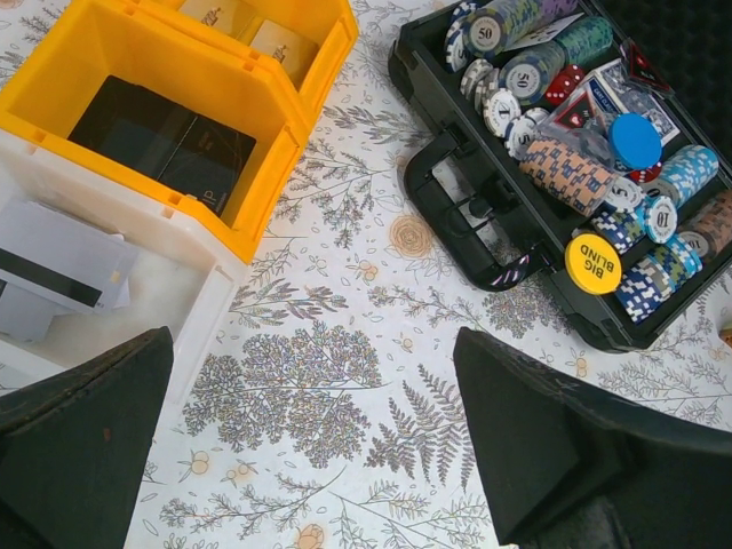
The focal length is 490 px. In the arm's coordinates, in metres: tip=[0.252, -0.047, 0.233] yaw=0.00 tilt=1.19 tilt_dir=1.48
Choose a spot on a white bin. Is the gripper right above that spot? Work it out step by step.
White bin: at (165, 235)
Where the gripper would land: (249, 395)
Error right in the image ≈ -0.065 m
Error up in the image ≈ 0.098 m
Image right, in the arm's axes = (cos(yaw), sin(yaw)) = (cos(0.00), sin(0.00)) = (1.000, 0.000)
Image up, in the arm's axes = (-sin(yaw), cos(yaw)) = (0.000, 1.000)
Move = error right × image right + error up × image up = -0.065 × (1.000, 0.000) + 0.098 × (0.000, 1.000) = (-0.065, 0.098) m
Target = tip + move = (0.252, -0.047) + (-0.065, 0.098) = (0.187, 0.051) m
Distance to move = √((-0.065)² + 0.098²) = 0.118 m
Lined up (within 0.02 m)? 0.118 ≥ 0.02, so no
